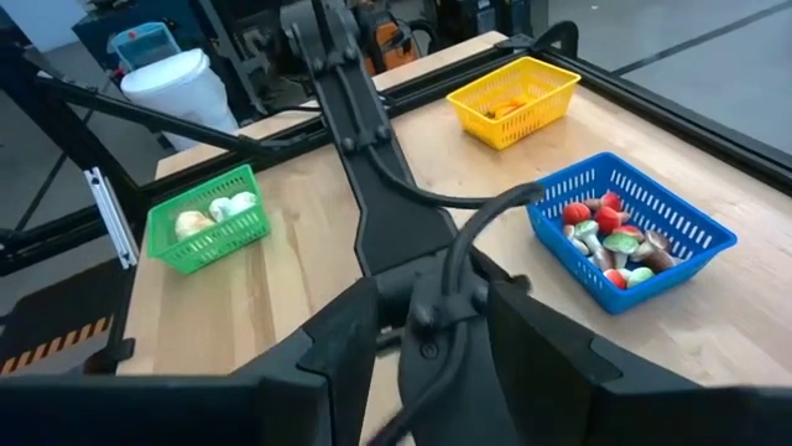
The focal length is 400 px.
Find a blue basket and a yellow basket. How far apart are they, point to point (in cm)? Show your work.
Blue basket: pixel (661, 212), depth: about 37.8 cm
Yellow basket: pixel (529, 79), depth: about 62.1 cm
Offset in the image plane: about 21.8 cm
Depth offset = 62.1 - 37.8 = 24.3 cm
Distance = sqrt(offset in the image plane^2 + depth offset^2) = sqrt(21.8^2 + 24.3^2) = 32.6 cm
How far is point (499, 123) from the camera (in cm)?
51.6
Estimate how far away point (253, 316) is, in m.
0.45
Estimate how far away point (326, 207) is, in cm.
56.4
